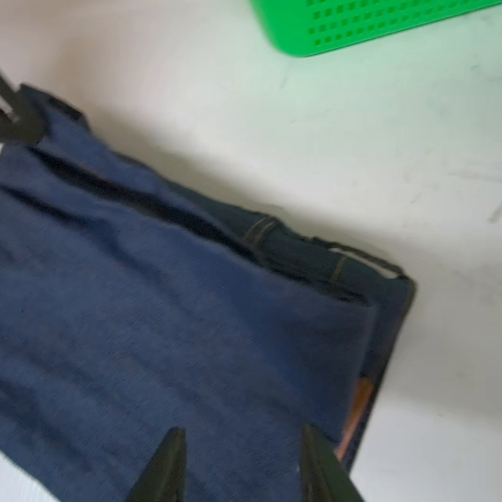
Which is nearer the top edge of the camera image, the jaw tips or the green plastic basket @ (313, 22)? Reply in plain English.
The green plastic basket @ (313, 22) is nearer the top of the camera image than the jaw tips.
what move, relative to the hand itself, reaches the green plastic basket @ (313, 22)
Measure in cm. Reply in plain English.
That's 5.1 cm to the right, 12.8 cm up and 19.1 cm forward.
